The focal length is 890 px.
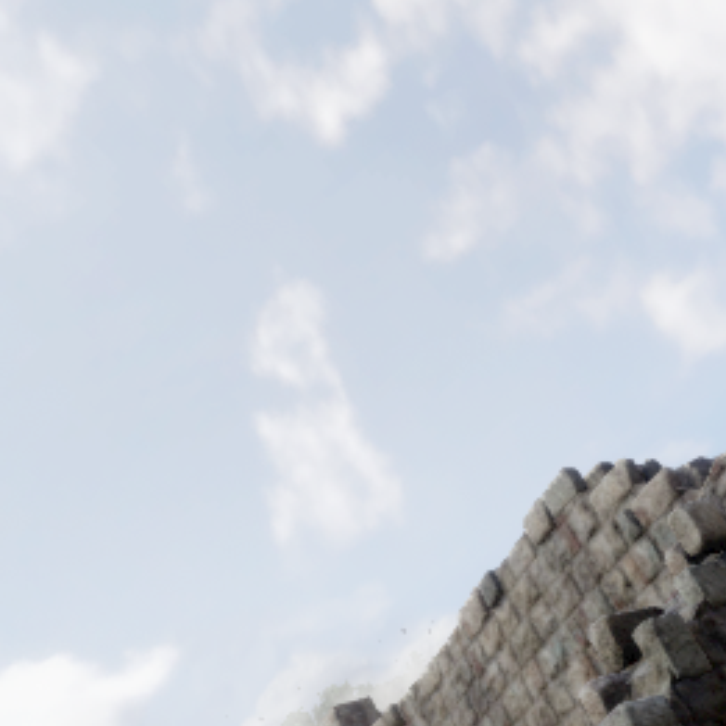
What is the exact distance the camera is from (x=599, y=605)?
31.2 ft

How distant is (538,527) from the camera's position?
10264 mm

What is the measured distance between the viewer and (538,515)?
1025cm

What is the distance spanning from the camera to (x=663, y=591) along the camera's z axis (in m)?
8.70

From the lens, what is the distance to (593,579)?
9561 millimetres

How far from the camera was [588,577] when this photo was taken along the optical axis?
9.64 meters

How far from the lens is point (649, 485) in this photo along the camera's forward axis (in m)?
8.86

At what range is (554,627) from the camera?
33.2 feet
